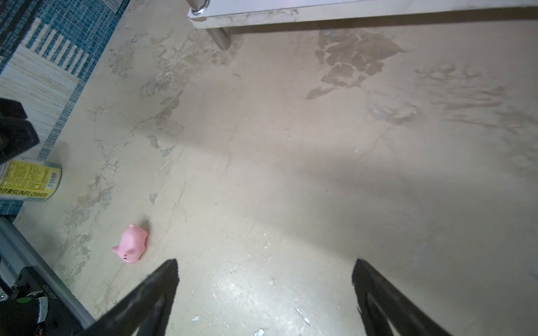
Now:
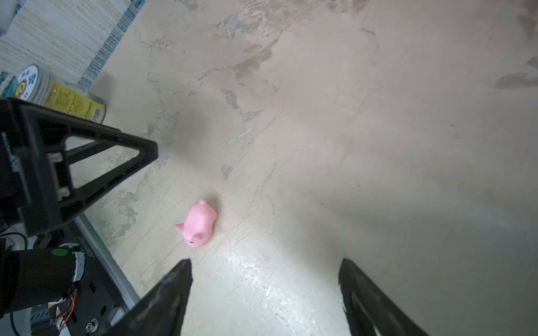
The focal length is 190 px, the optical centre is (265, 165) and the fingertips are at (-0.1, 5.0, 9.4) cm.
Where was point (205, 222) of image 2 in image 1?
[134, 240]
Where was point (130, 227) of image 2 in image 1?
[85, 263]
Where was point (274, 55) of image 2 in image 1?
[180, 103]
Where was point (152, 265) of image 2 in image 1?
[103, 289]
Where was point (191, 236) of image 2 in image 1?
[123, 253]
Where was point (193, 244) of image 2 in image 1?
[128, 259]
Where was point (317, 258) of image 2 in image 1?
[215, 245]
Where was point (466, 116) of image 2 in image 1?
[293, 121]
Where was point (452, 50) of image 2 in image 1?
[283, 79]
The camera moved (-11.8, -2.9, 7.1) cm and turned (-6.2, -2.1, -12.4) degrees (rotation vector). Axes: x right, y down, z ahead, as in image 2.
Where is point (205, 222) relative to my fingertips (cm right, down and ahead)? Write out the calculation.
In image 1: (134, 240)
Lens distortion: small
With the camera's turn undone = (134, 240) rotated by (6.2, 2.1, 12.4) degrees = (137, 189)
Shift in x = 137 - 205 = -68 px
Pixels from centre = 137 - 265 = -128 px
Depth = (focal length * move right - pixels from centre * move ahead) / shift = (190 * (-11.8) - (-128) * 7.1) / (-68) = (-2242 - (-908.8)) / (-68) = -1333.2 / (-68) = 19.6 cm
Right of the camera: about -6.3 cm
Down from the camera: about 5.6 cm
Offset = (right, down, depth) - fingertips = (-6.3, 5.6, 19.6) - (-0.1, 5.0, 9.4) = (-6.2, 0.6, 10.2) cm
Between the fingers? no
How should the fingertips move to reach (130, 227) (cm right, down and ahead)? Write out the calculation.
In image 1: (85, 263)
Lens distortion: small
With the camera's turn undone = (85, 263) rotated by (6.2, 2.1, 12.4) degrees = (91, 199)
Shift in x = 91 - 130 = -39 px
Pixels from centre = 91 - 265 = -174 px
Depth = (focal length * move right - pixels from centre * move ahead) / shift = (190 * (-11.8) - (-174) * 7.1) / (-39) = (-2242 - (-1235.4)) / (-39) = -1006.6 / (-39) = 25.8 cm
Right of the camera: about -18.4 cm
Down from the camera: about 8.0 cm
Offset = (right, down, depth) - fingertips = (-18.4, 8.0, 25.8) - (-0.1, 5.0, 9.4) = (-18.3, 3.0, 16.4) cm
Between the fingers? no
